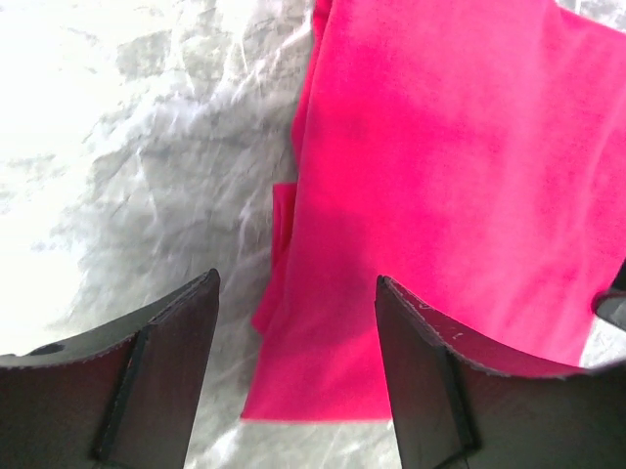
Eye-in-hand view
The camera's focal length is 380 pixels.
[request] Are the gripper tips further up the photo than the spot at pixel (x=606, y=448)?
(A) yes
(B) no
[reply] (A)
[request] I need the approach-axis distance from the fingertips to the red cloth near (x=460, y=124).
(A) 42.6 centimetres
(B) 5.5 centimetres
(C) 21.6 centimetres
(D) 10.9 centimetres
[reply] (B)
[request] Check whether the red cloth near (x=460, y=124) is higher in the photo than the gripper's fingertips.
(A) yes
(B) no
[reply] (A)
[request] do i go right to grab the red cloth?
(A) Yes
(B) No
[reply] (A)
